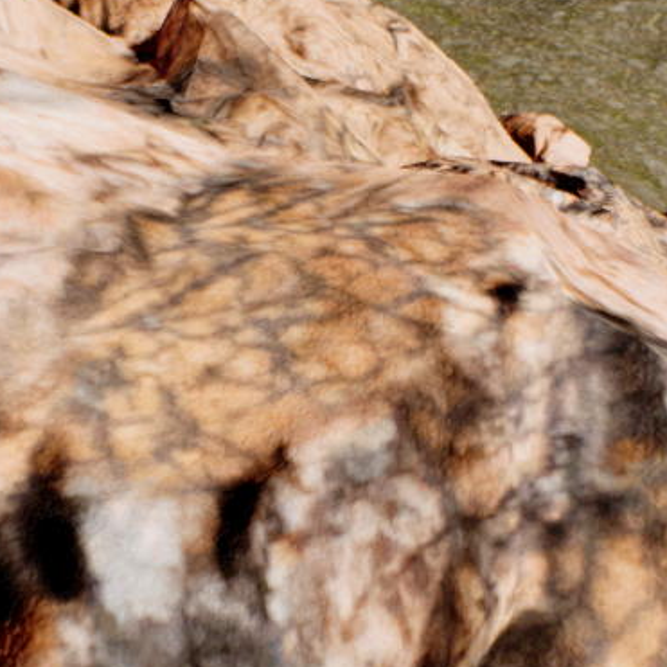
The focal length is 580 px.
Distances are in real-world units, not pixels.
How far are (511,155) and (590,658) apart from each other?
51.3ft

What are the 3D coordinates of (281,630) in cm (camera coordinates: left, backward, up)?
(21, -240, -125)

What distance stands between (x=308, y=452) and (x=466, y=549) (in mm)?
1093

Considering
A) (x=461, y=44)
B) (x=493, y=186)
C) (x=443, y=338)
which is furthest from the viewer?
(x=461, y=44)

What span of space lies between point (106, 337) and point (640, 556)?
3.31m

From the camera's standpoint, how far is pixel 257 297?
11.3 ft

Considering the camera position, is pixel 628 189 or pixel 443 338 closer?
pixel 443 338

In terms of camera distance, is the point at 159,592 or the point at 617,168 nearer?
the point at 159,592

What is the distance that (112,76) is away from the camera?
502 inches

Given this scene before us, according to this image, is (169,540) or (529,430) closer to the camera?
(169,540)

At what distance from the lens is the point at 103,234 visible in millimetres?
3810

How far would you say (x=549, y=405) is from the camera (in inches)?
131

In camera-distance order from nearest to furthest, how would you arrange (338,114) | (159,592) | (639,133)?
(159,592)
(338,114)
(639,133)

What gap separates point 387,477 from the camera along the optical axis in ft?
9.35

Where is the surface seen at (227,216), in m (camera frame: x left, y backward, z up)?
(0.75, -4.20, 0.84)

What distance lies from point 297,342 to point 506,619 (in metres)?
1.97

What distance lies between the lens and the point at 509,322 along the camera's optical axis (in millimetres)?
3240

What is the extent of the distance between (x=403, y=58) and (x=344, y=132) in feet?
22.7

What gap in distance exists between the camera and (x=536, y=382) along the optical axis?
3289 millimetres

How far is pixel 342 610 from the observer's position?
2.58m

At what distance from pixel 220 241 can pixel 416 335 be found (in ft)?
5.07

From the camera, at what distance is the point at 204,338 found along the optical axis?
129 inches

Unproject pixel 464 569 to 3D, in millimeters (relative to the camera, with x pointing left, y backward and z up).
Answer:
(-711, -3039, -1269)
